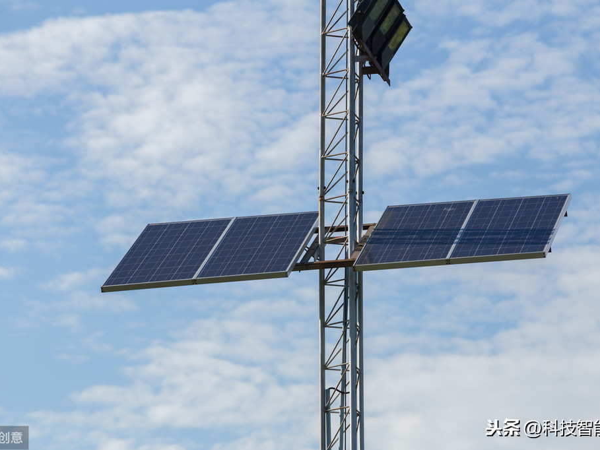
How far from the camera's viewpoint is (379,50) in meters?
46.1

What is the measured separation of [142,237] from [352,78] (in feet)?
27.2

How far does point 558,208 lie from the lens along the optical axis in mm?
43734

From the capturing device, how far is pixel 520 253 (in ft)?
138

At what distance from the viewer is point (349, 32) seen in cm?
4525

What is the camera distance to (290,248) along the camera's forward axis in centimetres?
4438

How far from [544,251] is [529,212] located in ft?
7.75

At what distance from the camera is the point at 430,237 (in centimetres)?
4359

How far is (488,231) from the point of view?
4336 cm

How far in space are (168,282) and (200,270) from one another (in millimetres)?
997

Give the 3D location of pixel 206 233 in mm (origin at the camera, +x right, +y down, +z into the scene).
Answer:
(-2853, 273, 46663)

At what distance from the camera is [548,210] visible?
143 ft

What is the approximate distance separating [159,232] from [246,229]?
2.98 m

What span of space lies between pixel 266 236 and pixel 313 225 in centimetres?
142

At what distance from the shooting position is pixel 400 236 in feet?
145

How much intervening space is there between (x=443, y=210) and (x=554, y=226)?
3817mm

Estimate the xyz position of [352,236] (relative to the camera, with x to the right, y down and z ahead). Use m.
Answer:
(1.54, 0.34, 44.47)

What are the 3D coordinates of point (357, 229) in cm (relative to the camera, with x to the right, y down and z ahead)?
(171, 15, 4534)
